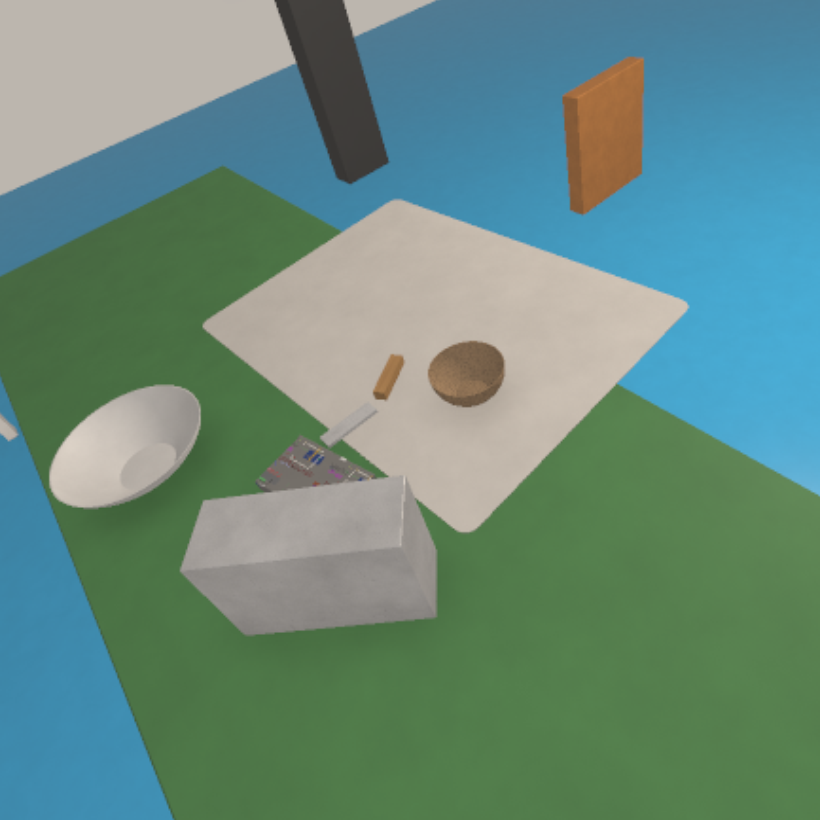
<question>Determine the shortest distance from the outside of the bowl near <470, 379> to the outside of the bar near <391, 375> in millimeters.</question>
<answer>58</answer>
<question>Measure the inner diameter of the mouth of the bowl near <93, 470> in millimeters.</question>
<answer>160</answer>
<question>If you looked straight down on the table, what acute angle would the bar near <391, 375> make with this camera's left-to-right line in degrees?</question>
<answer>71</answer>
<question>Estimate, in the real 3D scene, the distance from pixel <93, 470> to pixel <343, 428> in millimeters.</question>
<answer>281</answer>
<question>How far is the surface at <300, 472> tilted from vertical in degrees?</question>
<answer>90</answer>
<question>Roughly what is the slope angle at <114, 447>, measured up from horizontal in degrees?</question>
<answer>36</answer>
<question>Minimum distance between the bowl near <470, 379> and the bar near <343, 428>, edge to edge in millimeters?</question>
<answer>72</answer>
